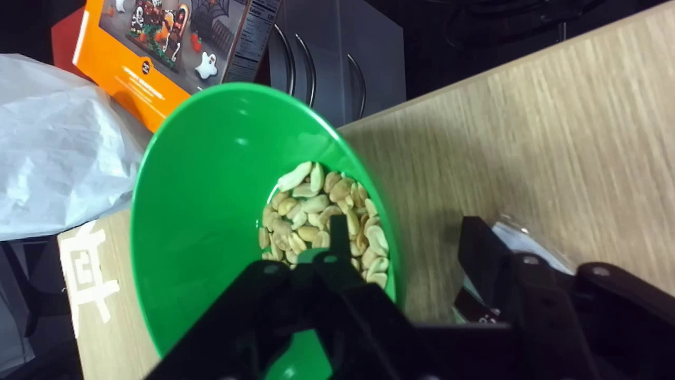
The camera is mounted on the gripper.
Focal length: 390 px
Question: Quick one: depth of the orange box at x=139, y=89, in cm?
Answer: 58.2

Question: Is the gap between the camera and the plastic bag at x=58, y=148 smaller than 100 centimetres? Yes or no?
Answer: Yes.

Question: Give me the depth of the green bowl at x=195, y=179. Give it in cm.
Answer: 22.3

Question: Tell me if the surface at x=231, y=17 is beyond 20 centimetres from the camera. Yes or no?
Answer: Yes.

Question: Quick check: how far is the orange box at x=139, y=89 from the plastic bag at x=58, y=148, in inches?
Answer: 5.4

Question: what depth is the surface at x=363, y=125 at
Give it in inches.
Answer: 7.9

